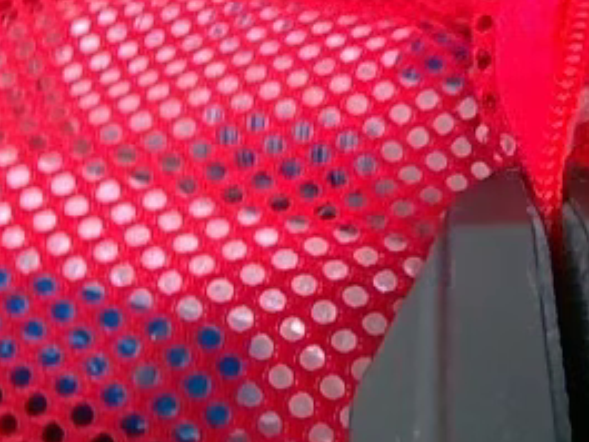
Taking 100 mm as the threshold, is the spot at pixel (532,332) beyond it from the camera? Answer yes or no. Answer: No
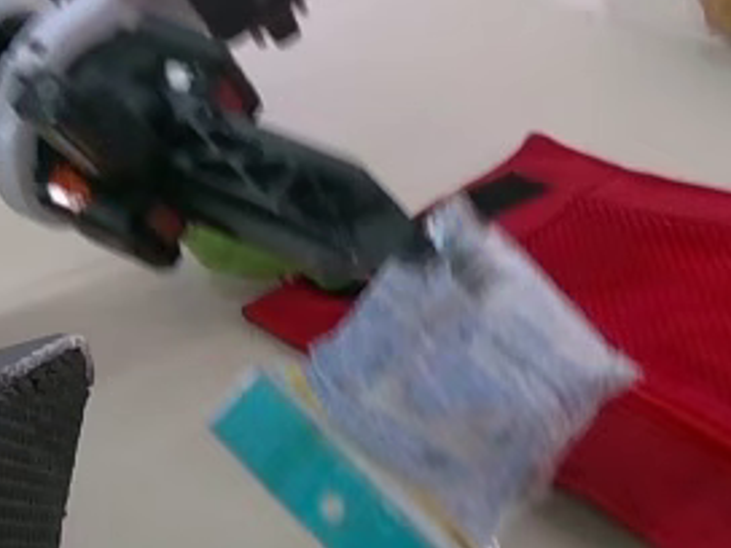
Taking 600 mm as the threshold, is the spot at pixel (428,264) beyond it from the camera? Answer yes or no. Answer: No
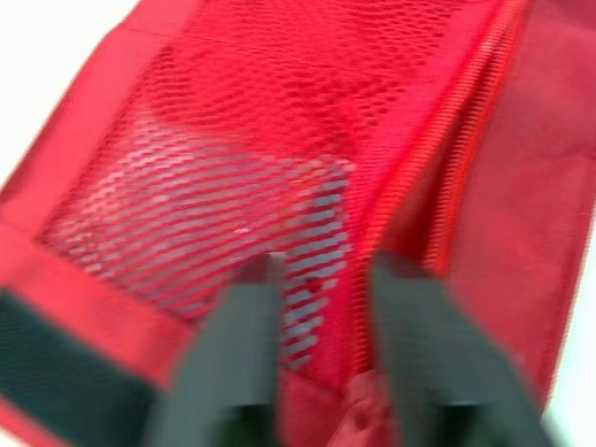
Taking 58 mm as the threshold, is the spot at pixel (292,256) beyond it from the camera? Answer yes or no. Answer: Yes
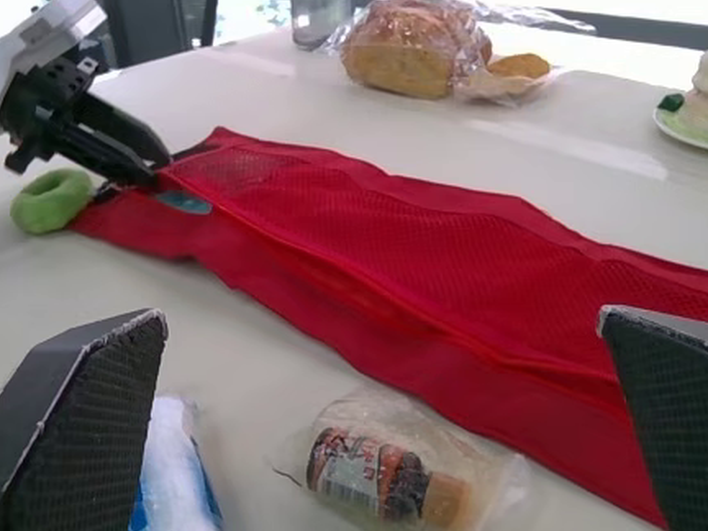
Taking 220 mm as the threshold, is the spot at pixel (692,138) beyond it from the camera? Answer yes or no. Answer: Yes
